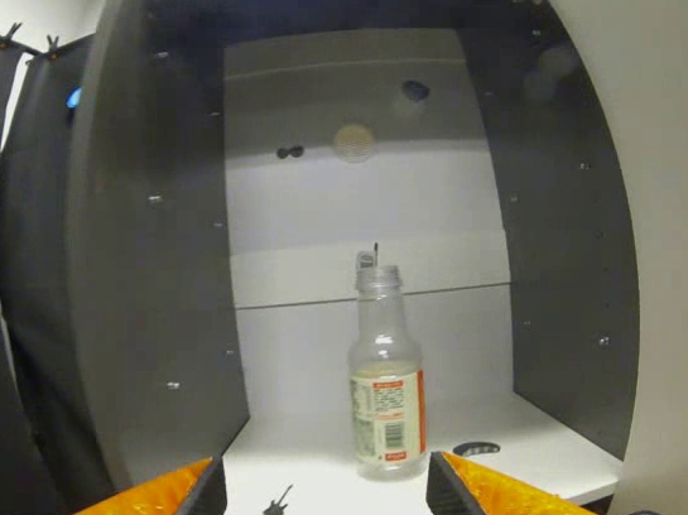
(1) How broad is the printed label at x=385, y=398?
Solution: ~59 mm
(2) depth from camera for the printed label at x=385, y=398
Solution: ~304 mm
